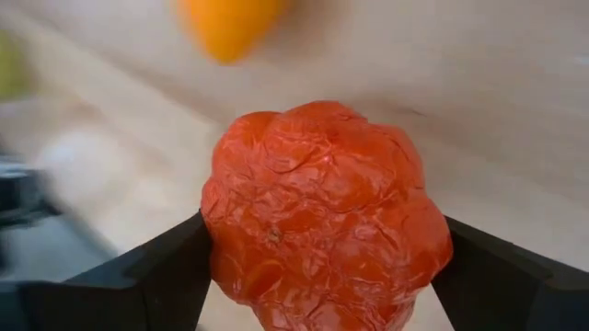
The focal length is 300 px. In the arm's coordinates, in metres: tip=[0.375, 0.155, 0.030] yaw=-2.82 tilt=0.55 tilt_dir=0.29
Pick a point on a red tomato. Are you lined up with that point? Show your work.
Red tomato: pixel (321, 216)
Going straight down, the gripper lands at: (320, 219)
Error right in the image ≈ 0.012 m
Error up in the image ≈ 0.016 m
Image right, in the arm's axes = (cos(yaw), sin(yaw)) = (cos(-2.82), sin(-2.82)) = (-0.949, -0.316)
Image up, in the arm's axes = (-sin(yaw), cos(yaw)) = (0.316, -0.949)
Move = error right × image right + error up × image up = 0.012 × (-0.949, -0.316) + 0.016 × (0.316, -0.949) = (-0.006, -0.019) m
New position = tip + move = (0.375, 0.155) + (-0.006, -0.019) = (0.369, 0.136) m
Distance to move = √((-0.006)² + (-0.019)²) = 0.01992 m
Lined up (within 0.02 m)? 0.01992 < 0.02, so yes
